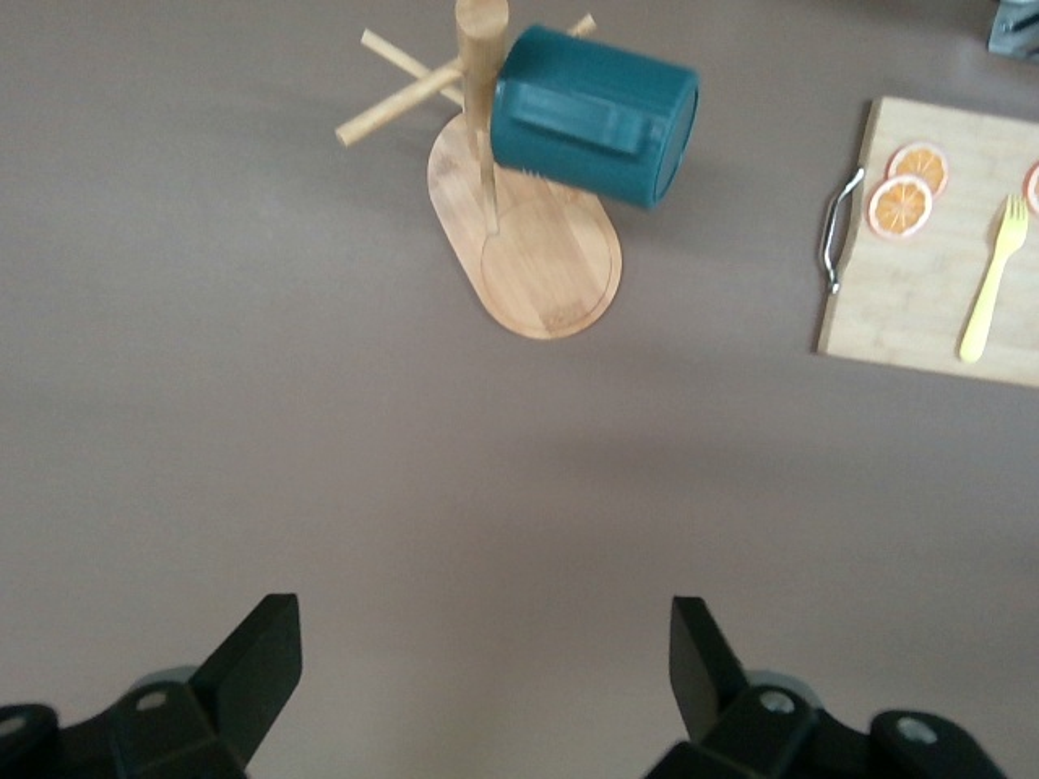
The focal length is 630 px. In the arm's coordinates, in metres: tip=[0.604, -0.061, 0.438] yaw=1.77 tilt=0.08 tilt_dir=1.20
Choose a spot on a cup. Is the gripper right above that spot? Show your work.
Cup: pixel (593, 119)
Where the gripper would land: (482, 401)
Error right in the picture ~ 0.062 m
Error up in the picture ~ 0.182 m
Picture right, in the arm's axes = (cos(yaw), sin(yaw)) = (cos(1.77), sin(1.77)) = (-0.198, 0.980)
Picture up, in the arm's axes = (-sin(yaw), cos(yaw)) = (-0.980, -0.198)
Move = error right * picture right + error up * picture up = 0.062 * (-0.198, 0.980) + 0.182 * (-0.980, -0.198) = (-0.191, 0.025) m
Goal = tip + move = (0.604, -0.061) + (-0.191, 0.025) = (0.413, -0.036) m
Length of the move = sqrt((-0.191)**2 + 0.025**2) = 0.193 m
Lined up (within 0.02 m)? 0.193 >= 0.02, so no
